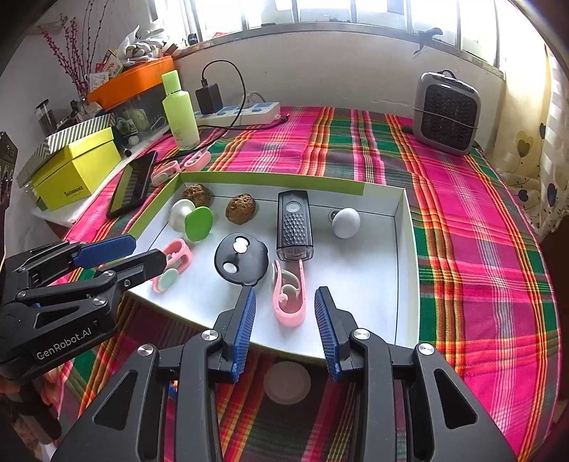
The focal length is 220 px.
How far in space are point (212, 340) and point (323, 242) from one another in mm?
130

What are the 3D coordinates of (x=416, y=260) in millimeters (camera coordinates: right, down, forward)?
(87, 14, 122)

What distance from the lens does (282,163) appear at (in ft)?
0.891

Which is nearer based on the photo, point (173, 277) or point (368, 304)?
point (368, 304)

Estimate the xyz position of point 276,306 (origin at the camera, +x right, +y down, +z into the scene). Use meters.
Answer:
(-0.004, 0.043, 0.132)

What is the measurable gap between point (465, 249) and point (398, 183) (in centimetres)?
11.1

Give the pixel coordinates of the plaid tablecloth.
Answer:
(480, 231)

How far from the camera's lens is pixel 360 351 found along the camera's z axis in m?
0.070

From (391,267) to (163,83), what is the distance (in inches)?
16.37

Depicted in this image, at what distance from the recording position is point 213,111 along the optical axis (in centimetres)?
40.2

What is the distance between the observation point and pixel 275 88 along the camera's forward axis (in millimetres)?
482

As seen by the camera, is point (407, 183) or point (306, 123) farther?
point (306, 123)

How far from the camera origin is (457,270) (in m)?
0.146

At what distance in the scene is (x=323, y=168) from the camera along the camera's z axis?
0.257m

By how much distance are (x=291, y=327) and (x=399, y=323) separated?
0.075 meters

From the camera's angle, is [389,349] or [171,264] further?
[171,264]

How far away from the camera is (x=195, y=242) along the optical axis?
19.9 cm

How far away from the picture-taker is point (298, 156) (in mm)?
277
